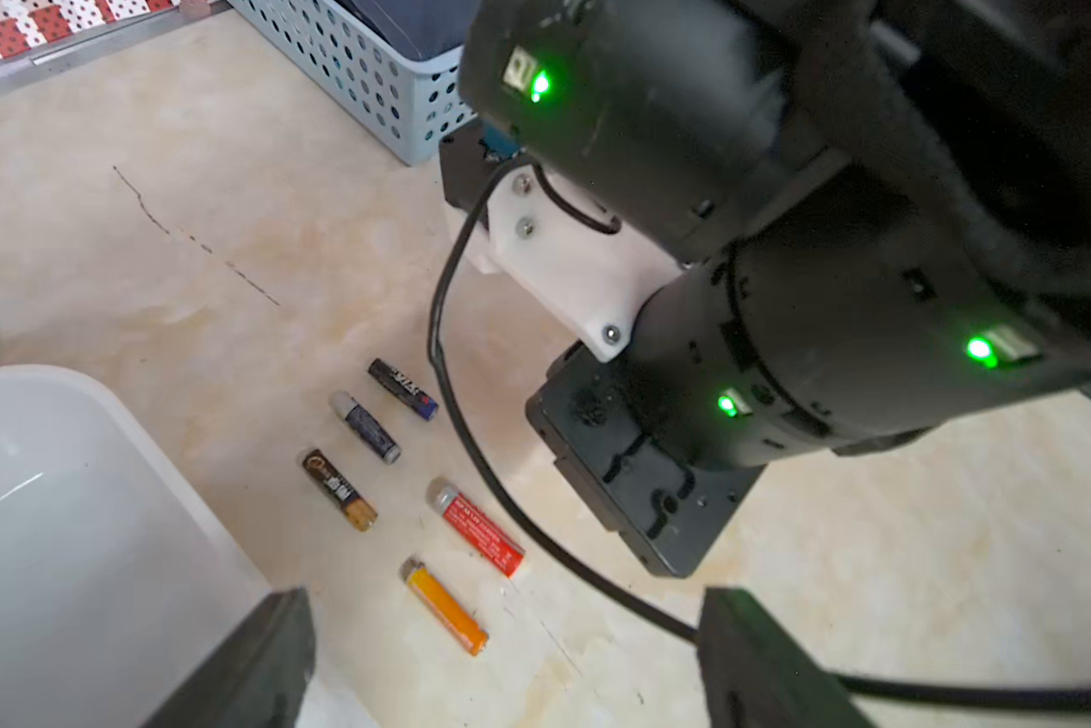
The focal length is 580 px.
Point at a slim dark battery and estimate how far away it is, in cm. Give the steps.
Location: (381, 371)
Endpoints: (371, 363), (433, 413)
Span in the image = √((433 − 371)² + (413 − 363)²) = 80 px
Physical span ≈ 4.2 cm
Depth = focal length × physical span / span in the image = 580 × 4.2 / 80 = 30.4 cm
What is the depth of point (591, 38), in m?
0.091
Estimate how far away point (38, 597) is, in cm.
23.6
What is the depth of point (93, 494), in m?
0.261
